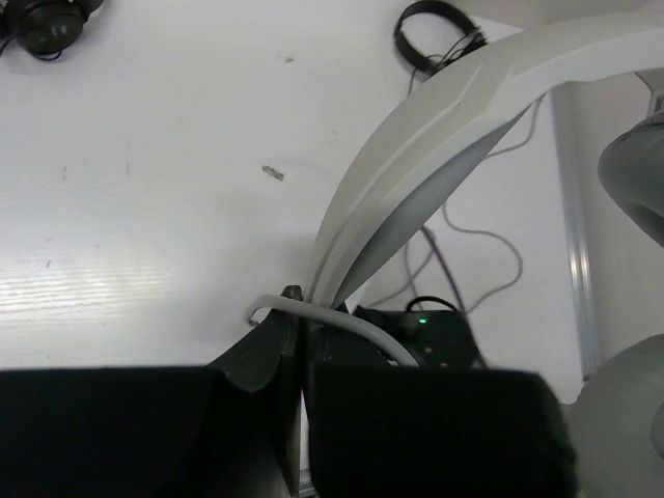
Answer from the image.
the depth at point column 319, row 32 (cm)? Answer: 59.8 centimetres
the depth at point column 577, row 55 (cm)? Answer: 8.4 centimetres
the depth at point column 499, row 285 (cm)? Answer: 67.8 centimetres
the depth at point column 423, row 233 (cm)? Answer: 62.9 centimetres
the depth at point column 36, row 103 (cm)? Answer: 44.7 centimetres
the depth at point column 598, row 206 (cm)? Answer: 79.3 centimetres
